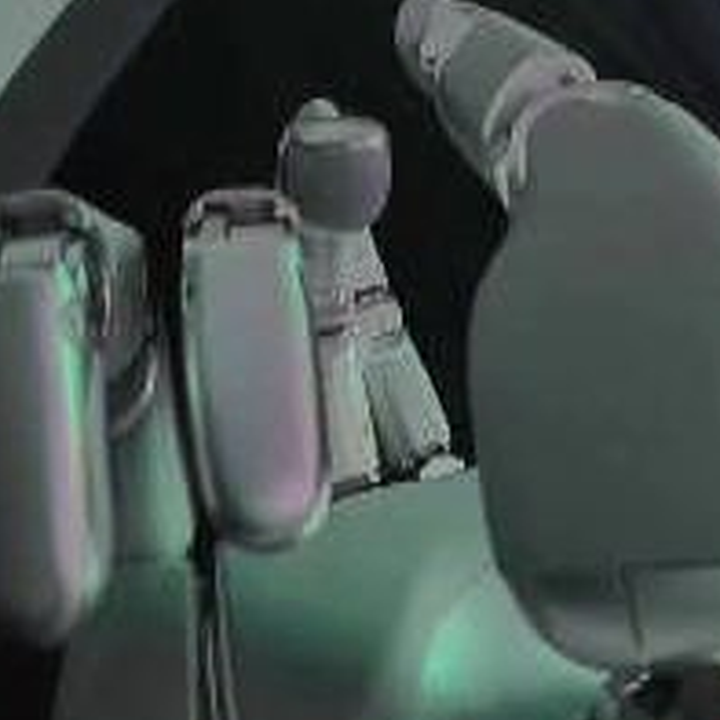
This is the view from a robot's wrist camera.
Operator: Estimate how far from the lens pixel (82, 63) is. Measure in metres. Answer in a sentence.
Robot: Pixel (82, 63) is at a depth of 0.241 m.
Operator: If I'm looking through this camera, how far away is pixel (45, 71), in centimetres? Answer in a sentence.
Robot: Looking through the camera, pixel (45, 71) is about 21.0 cm away.
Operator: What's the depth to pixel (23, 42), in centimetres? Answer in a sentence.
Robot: The distance between the lens and pixel (23, 42) is 17.3 cm.
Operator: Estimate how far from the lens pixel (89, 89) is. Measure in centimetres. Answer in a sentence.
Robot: The range from the camera to pixel (89, 89) is 26.5 cm.
